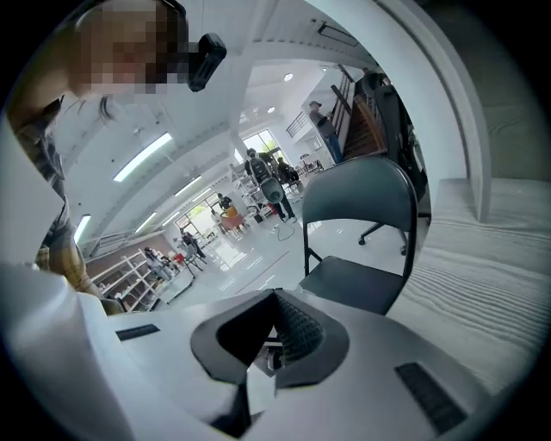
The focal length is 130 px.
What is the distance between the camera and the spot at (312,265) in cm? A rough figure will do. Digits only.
123
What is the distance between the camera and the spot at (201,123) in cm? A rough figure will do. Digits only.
222
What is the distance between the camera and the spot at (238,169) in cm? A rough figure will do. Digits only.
363
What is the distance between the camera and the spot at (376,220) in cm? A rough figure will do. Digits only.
30
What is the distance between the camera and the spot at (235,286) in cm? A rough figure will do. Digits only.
174
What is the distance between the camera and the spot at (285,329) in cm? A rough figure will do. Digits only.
8
